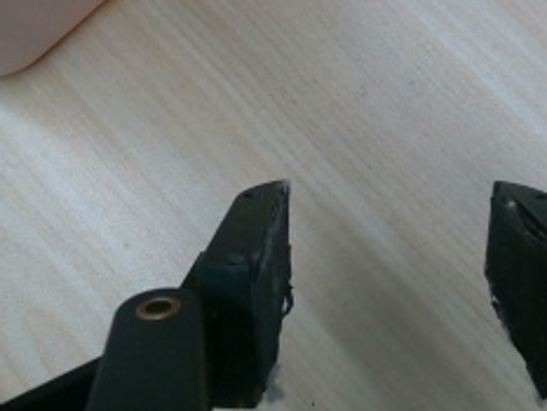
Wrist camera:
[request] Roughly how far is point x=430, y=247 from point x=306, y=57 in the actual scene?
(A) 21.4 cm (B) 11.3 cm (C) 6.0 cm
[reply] (C) 6.0 cm
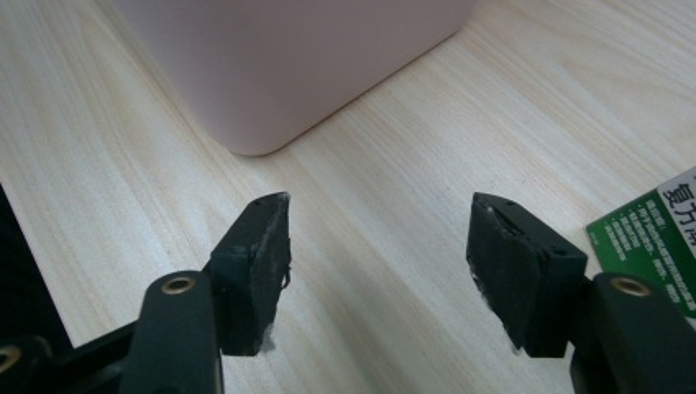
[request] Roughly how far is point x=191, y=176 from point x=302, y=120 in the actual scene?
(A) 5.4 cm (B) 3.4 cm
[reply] (A) 5.4 cm
